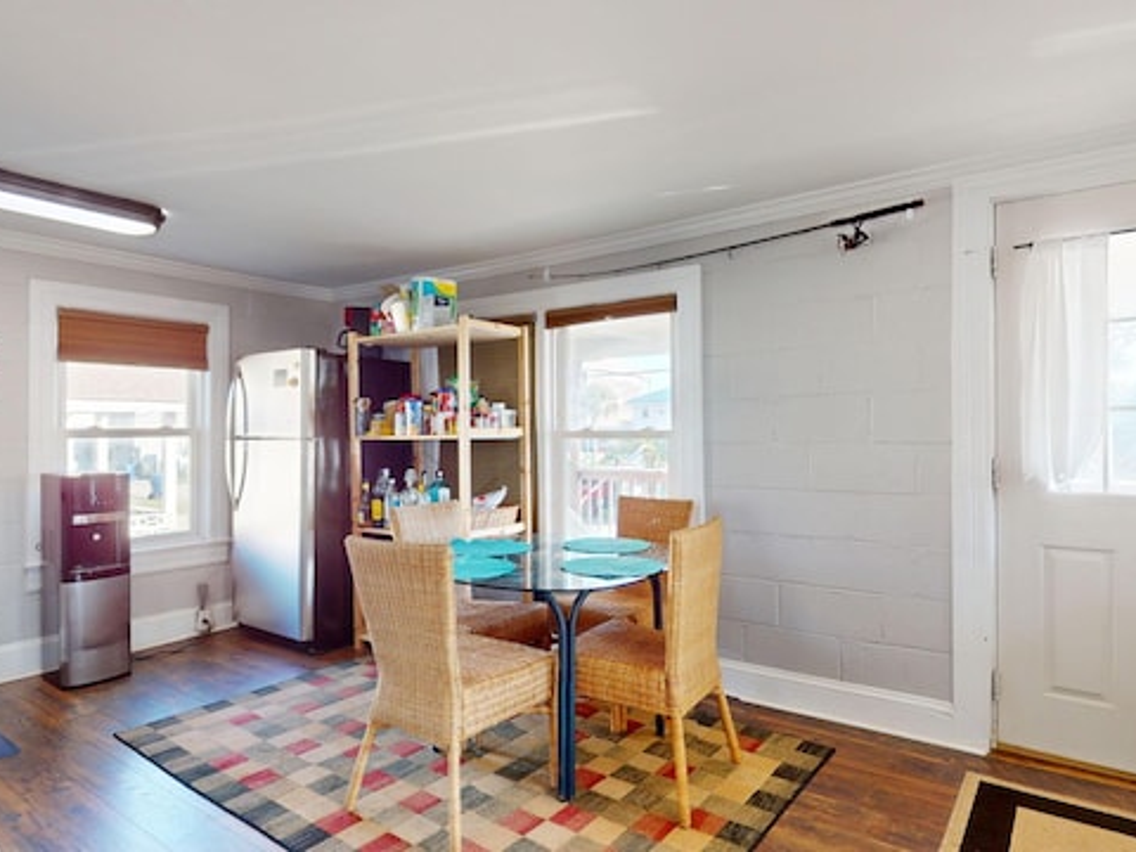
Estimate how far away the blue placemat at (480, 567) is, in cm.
261.9
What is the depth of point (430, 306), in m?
3.949
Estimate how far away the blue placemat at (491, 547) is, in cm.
296.7
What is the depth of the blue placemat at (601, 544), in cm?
296.8
